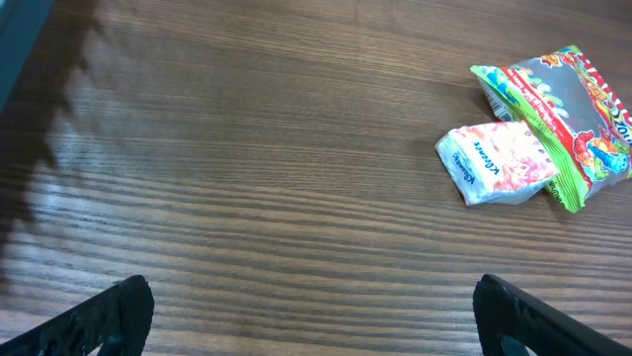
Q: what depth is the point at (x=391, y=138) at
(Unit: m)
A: 0.253 m
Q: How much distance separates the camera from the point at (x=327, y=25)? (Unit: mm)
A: 291 mm
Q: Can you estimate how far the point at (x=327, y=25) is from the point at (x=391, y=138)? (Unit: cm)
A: 12.5 cm
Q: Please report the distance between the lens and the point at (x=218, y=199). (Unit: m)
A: 0.205 m
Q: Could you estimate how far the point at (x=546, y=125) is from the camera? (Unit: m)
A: 0.243 m
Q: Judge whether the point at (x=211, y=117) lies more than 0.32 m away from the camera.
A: no
